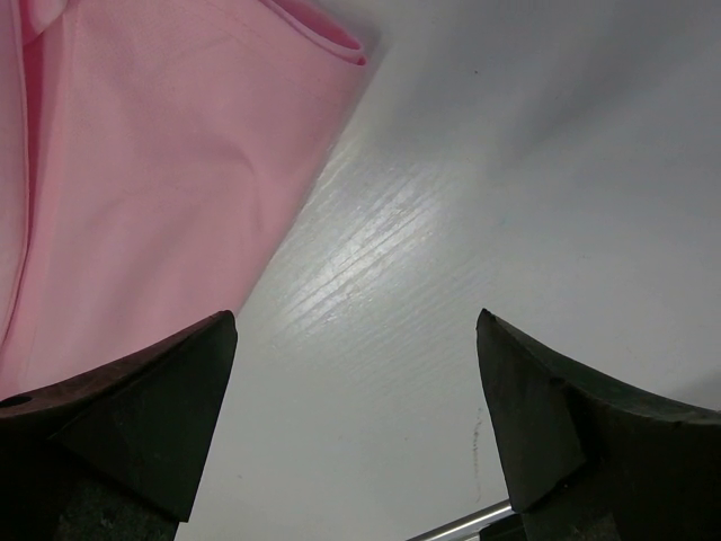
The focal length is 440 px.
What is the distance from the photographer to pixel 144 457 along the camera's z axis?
91 mm

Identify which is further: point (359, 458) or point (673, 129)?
point (359, 458)

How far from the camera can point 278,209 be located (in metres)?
0.207

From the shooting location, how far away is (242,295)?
0.237 m

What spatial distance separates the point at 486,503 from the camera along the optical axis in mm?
315

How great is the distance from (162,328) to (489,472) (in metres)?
0.229

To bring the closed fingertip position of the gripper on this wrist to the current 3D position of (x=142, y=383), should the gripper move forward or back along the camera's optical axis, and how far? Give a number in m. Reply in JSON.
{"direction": "back", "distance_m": 0.059}

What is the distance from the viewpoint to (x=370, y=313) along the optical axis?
0.235 meters

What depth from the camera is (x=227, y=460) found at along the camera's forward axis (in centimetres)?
32.1

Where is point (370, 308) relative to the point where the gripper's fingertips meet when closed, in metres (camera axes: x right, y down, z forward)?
(0.006, 0.002, 0.083)

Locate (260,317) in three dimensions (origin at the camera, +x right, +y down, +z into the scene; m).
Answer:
(-0.060, 0.027, 0.244)

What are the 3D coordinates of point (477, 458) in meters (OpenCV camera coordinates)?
(0.070, 0.125, 0.289)

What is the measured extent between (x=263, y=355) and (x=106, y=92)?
154 millimetres

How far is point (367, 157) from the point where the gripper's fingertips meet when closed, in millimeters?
77

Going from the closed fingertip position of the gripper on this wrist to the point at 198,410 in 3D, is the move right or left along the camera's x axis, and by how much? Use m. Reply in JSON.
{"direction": "left", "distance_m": 0.041}

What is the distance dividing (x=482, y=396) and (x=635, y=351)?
0.277 ft

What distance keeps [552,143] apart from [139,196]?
0.619 ft

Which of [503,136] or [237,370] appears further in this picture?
[237,370]

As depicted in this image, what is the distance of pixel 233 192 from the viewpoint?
20.5cm

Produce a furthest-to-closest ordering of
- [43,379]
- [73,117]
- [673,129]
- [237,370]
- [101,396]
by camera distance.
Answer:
[43,379], [237,370], [73,117], [673,129], [101,396]

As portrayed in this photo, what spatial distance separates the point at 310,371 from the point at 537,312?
0.132 meters

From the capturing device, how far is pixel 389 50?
166mm

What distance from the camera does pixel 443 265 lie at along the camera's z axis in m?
0.214

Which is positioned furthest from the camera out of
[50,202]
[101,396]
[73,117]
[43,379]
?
[43,379]

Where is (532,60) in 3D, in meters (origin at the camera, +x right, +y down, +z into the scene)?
(0.060, -0.077, 0.163)

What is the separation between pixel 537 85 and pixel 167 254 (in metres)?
0.190
